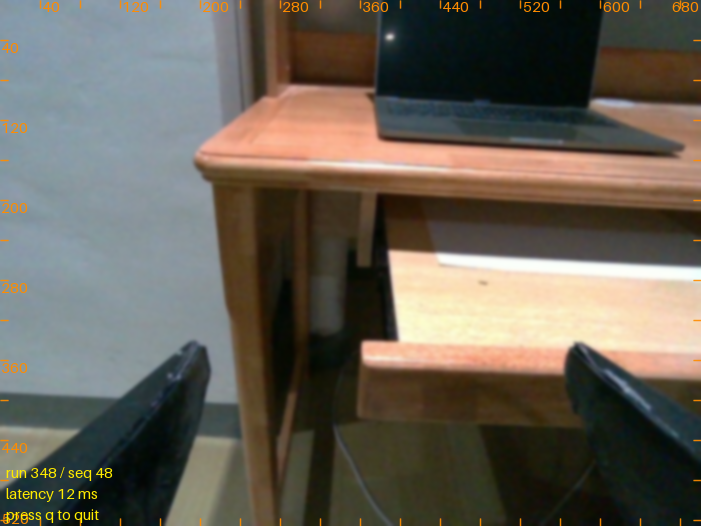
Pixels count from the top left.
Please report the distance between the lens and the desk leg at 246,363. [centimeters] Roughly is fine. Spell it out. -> forty-nine centimetres
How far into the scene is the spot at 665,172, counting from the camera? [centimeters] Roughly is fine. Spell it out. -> thirty-eight centimetres
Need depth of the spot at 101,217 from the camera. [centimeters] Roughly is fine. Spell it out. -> seventy centimetres
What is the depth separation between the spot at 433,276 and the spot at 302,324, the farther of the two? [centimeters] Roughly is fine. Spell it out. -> sixty-six centimetres
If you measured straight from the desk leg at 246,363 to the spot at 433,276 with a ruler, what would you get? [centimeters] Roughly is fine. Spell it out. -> twenty-four centimetres
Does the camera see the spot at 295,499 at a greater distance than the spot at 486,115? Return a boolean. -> true
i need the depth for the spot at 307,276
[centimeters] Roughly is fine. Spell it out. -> ninety-six centimetres
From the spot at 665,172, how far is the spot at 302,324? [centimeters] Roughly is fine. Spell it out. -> seventy-eight centimetres
